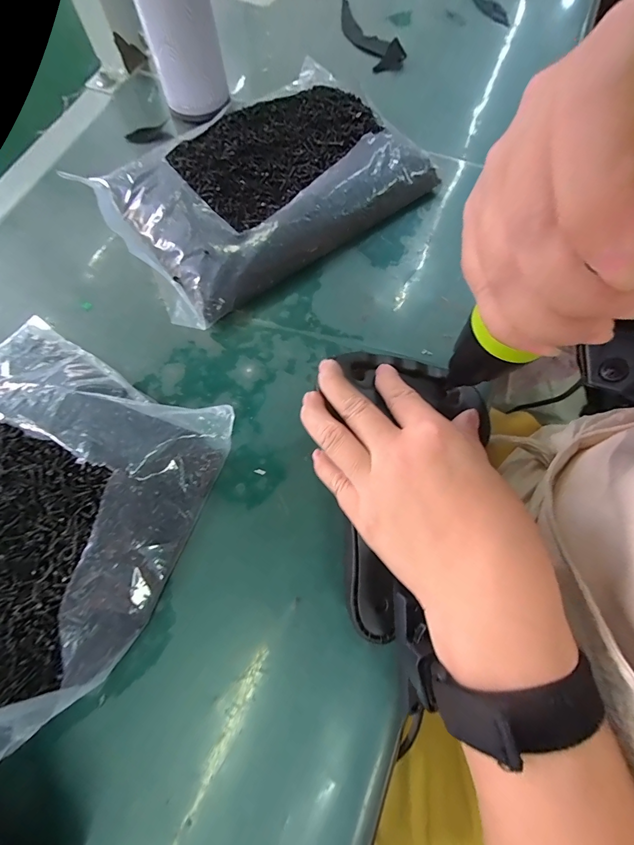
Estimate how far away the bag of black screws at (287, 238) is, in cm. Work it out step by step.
Edges: (168, 313), (427, 156)
Actual size ≈ 30.1 cm
Apparent size = √((427 - 168)² + (313 - 156)²) = 303 px
Focal length ≈ 370 px
Distance from the camera = focal length × actual size / apparent size = 370 × 30.1 / 303 = 36.8 cm
